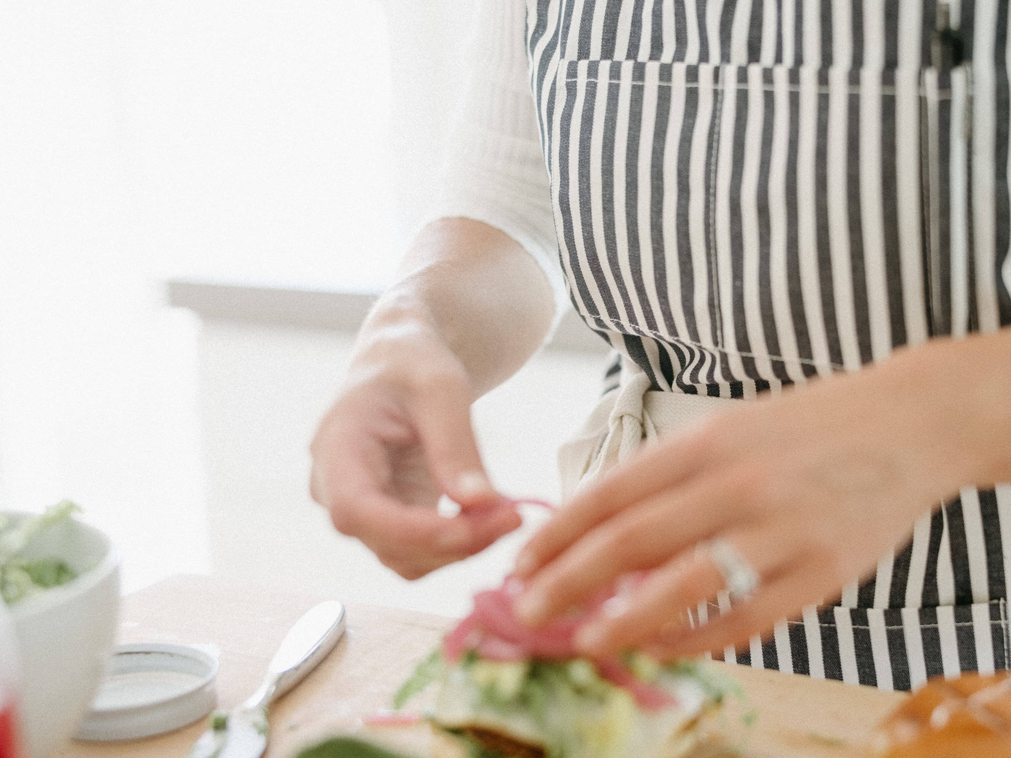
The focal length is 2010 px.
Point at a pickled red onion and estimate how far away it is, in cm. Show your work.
Pixel: (540, 640)
Edge pixels: (466, 616), (671, 696)
Apparent size = √((671 − 466)² + (696 − 616)²) = 220 px
Physical size ≈ 8.6 cm
Depth = focal length × physical size / apparent size = 2010 × 8.6 / 220 = 78.6 cm
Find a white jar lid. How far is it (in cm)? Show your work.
Pixel: (150, 692)
Edge pixels: (75, 732), (217, 663)
Apparent size = √((217 − 75)² + (732 − 663)²) = 158 px
Physical size ≈ 6.9 cm
Depth = focal length × physical size / apparent size = 2010 × 6.9 / 158 = 87.8 cm
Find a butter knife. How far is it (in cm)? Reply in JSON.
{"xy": [250, 718], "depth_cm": 86.0}
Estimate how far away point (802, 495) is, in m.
0.734
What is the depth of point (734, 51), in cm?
94.4
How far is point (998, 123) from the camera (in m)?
0.899
